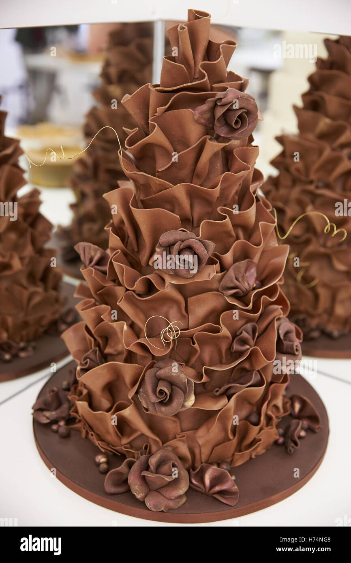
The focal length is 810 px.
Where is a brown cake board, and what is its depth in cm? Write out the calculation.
Position in the image: (197, 506)
Opposite edges: (47, 465), (315, 470)
Size in pixels = √((315 - 47)² + (470 - 465)²) = 268 px
Actual size ≈ 30.7 cm
Depth = focal length · actual size / size in pixels = 810 · 30.7 / 268 = 92.8 cm
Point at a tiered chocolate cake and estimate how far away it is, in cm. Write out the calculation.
Position in the image: (183, 306)
Opposite edges: (176, 518), (203, 14)
Size in pixels = √((203 - 176)² + (518 - 14)²) = 505 px
Actual size ≈ 55.6 cm
Depth = focal length · actual size / size in pixels = 810 · 55.6 / 505 = 89.2 cm
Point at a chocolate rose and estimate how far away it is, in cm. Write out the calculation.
Position in the image: (159, 480)
Opposite edges: (150, 455), (170, 508)
Size in pixels = √((170 - 150)² + (508 - 455)²) = 57 px
Actual size ≈ 6.2 cm
Depth = focal length · actual size / size in pixels = 810 · 6.2 / 57 = 88.1 cm
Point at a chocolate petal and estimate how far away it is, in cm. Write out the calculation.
Position in the image: (215, 483)
Opposite edges: (190, 469), (238, 497)
Size in pixels = √((238 - 190)² + (497 - 469)²) = 56 px
Actual size ≈ 6.1 cm
Depth = focal length · actual size / size in pixels = 810 · 6.1 / 56 = 88.2 cm
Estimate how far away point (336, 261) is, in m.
1.219
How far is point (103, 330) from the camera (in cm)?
93.1
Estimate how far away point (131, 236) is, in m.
0.893
